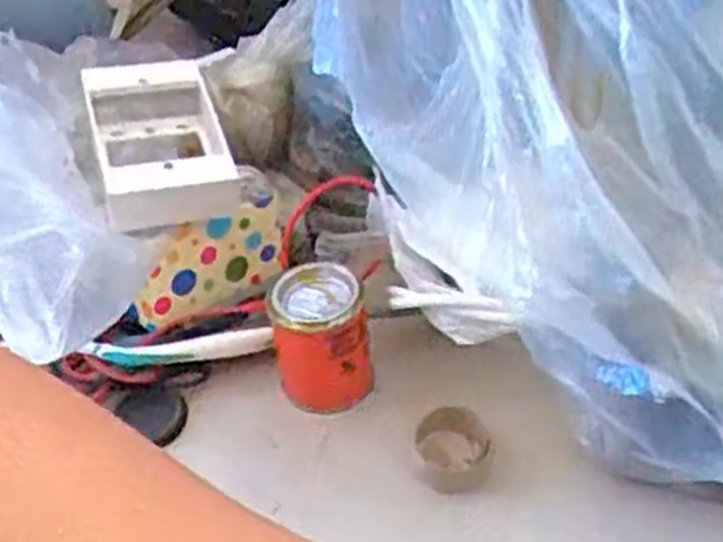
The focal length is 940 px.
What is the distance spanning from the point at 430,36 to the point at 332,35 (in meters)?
0.081

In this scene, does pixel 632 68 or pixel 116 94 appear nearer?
pixel 632 68

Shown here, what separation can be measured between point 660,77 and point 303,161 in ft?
0.808

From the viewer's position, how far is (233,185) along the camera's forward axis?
524 mm

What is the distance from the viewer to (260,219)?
561 millimetres

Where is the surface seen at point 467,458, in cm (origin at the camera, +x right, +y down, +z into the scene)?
(5.5, 9.8, 49.1)

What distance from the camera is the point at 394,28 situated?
0.487 m

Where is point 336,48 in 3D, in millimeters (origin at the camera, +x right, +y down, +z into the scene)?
(-14, -126, 533)

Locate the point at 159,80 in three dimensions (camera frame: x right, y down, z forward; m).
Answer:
(-0.123, -0.116, 0.569)

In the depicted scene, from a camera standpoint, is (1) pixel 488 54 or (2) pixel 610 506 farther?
(2) pixel 610 506

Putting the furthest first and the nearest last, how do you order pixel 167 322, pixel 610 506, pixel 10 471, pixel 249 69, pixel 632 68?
pixel 249 69, pixel 167 322, pixel 610 506, pixel 632 68, pixel 10 471

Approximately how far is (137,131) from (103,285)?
0.353ft

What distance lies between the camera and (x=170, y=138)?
57.5 cm

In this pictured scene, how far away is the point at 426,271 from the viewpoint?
0.498 meters

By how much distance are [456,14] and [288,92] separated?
0.173 metres

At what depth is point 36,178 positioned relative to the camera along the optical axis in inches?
17.63

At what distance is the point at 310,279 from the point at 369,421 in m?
0.088

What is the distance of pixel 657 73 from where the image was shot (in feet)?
1.351

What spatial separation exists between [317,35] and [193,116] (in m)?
0.094

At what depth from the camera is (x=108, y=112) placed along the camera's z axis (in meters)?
0.588

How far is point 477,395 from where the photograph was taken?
1.763 feet

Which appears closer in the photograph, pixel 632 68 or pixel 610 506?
pixel 632 68

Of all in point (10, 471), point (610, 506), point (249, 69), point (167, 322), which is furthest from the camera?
point (249, 69)
